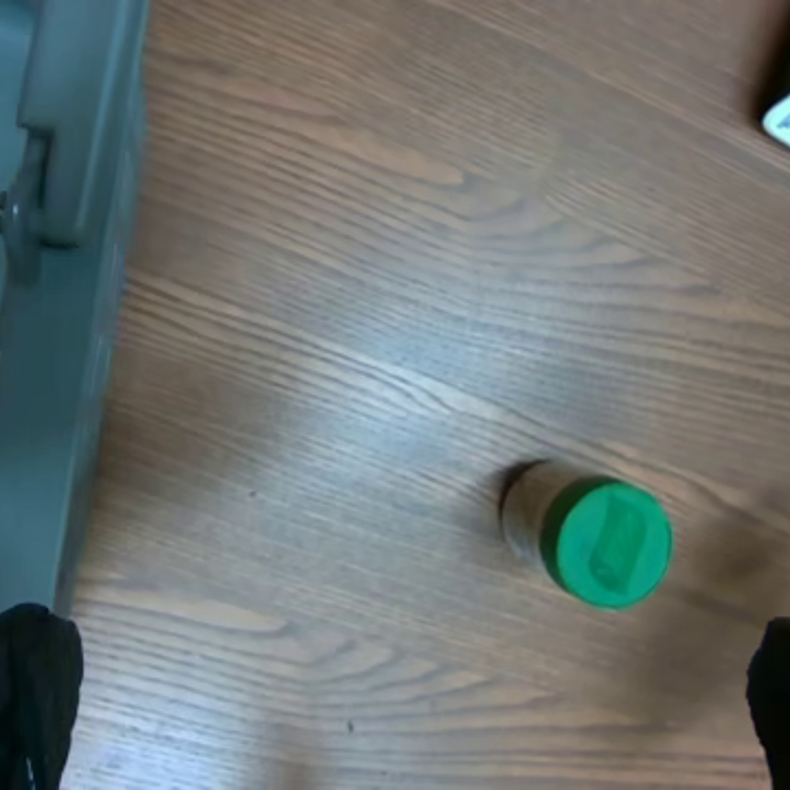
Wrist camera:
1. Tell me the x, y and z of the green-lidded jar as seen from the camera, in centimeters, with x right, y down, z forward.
[9.1, 6.7, 36.1]
